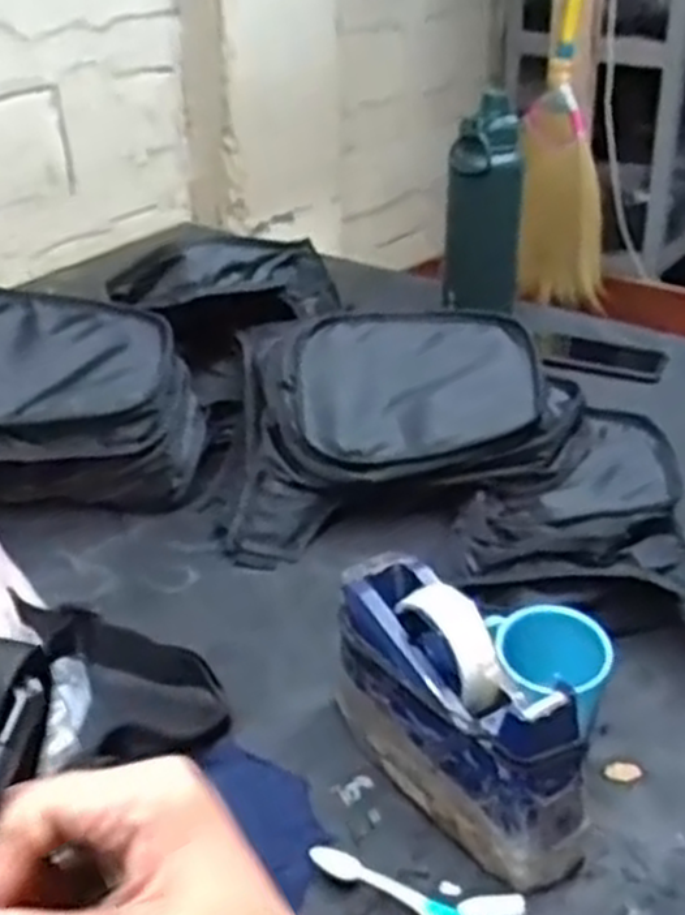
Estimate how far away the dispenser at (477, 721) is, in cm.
65.6
